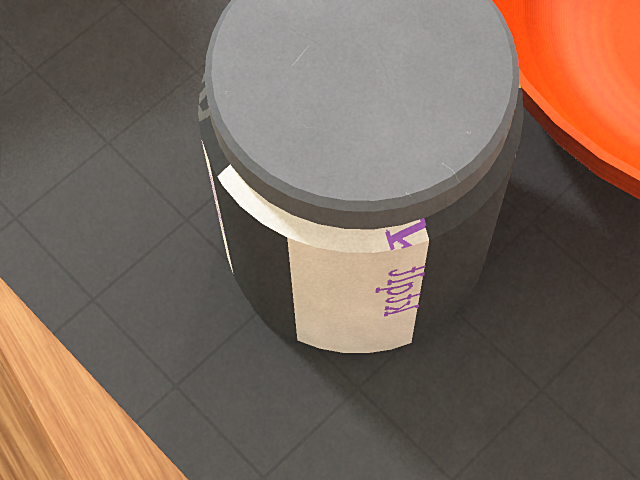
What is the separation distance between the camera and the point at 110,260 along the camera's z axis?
0.413m

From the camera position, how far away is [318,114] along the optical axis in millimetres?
309

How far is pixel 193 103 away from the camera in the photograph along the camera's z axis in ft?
1.435

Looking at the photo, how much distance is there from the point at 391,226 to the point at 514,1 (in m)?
0.152

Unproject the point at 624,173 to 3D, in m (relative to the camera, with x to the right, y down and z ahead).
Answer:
(0.091, -0.020, 0.362)

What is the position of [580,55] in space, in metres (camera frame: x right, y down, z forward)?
(0.094, -0.067, 0.436)

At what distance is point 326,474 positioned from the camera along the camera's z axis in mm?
383

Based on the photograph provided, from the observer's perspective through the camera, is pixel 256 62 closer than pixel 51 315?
Yes

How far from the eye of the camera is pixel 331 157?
0.304 meters

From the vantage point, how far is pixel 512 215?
418mm

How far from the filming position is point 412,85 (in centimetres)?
31.2

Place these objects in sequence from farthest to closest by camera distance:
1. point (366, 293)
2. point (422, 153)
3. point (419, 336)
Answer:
point (419, 336) → point (366, 293) → point (422, 153)

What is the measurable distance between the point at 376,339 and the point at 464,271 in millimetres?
39

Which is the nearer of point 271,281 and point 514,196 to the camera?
point 271,281

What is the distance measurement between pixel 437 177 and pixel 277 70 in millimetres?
51

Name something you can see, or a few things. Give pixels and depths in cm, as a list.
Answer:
- jar [359, 159]: 30.3 cm

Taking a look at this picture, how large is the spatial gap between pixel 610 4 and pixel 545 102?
9.6cm

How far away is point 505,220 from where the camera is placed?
0.417m
